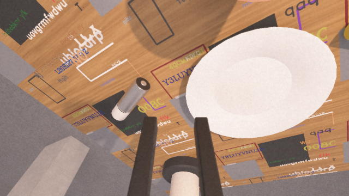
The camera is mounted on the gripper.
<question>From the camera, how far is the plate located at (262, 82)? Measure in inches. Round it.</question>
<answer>8 inches</answer>
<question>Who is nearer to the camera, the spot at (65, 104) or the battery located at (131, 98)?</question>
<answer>the battery located at (131, 98)</answer>
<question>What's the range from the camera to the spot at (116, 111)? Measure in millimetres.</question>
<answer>226 millimetres</answer>
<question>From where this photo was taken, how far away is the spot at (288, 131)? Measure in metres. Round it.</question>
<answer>0.25 metres</answer>
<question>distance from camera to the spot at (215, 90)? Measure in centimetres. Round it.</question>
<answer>21 centimetres</answer>
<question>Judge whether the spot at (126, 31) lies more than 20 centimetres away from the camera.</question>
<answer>no</answer>
